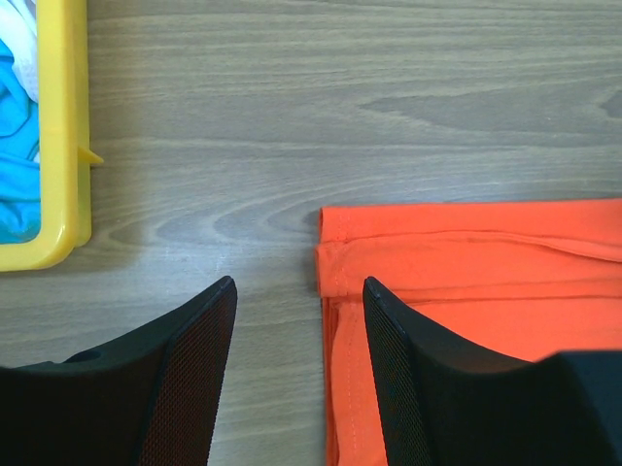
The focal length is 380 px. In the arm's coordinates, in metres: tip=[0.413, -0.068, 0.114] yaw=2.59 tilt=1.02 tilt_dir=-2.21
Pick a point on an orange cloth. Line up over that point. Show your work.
Orange cloth: at (521, 277)
Going straight down, the gripper lands at: (282, 287)
Offset right in the picture: about 0.164 m
Offset up in the picture: about 0.007 m
Picture right, in the arm's axes = (cos(yaw), sin(yaw)) = (cos(2.59), sin(2.59)) = (-0.852, 0.524)
Picture up, in the arm's axes = (-sin(yaw), cos(yaw)) = (-0.524, -0.852)
Move = offset right * picture right + offset up * picture up = 0.164 * (-0.852, 0.524) + 0.007 * (-0.524, -0.852) = (-0.143, 0.080) m
Goal = tip + move = (0.413, -0.068) + (-0.143, 0.080) = (0.270, 0.012) m
Distance to move = sqrt((-0.143)^2 + 0.080^2) = 0.164 m
Lined up already (within 0.02 m)? 0.164 >= 0.02, so no
